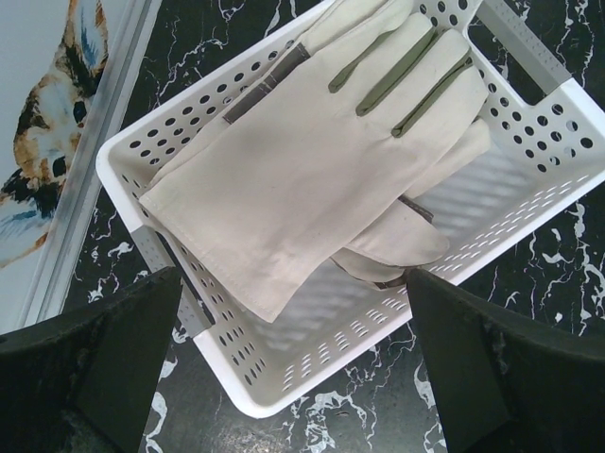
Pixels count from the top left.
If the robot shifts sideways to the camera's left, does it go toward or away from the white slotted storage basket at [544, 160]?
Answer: Away from
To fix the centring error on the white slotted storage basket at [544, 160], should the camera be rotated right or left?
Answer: Right
